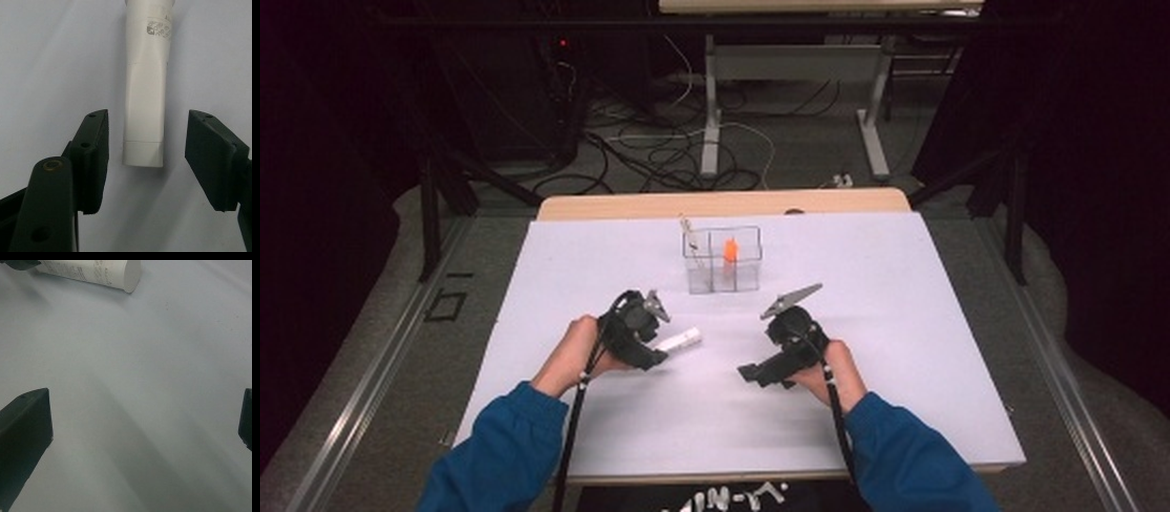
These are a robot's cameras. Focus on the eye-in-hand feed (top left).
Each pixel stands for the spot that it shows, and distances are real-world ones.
**distance from the point at (121, 199) to the point at (61, 160)?**
6.6cm

**Is the tube at (147, 99) or the point at (10, 48) the nearer one?**
the tube at (147, 99)

**What's the camera depth reading for the point at (202, 43)?**
13.2cm

**am i right that the point at (72, 56) is further from camera than the point at (155, 68)**
yes

**Tell me the distance from the viewpoint to the point at (121, 199).**
12.9cm

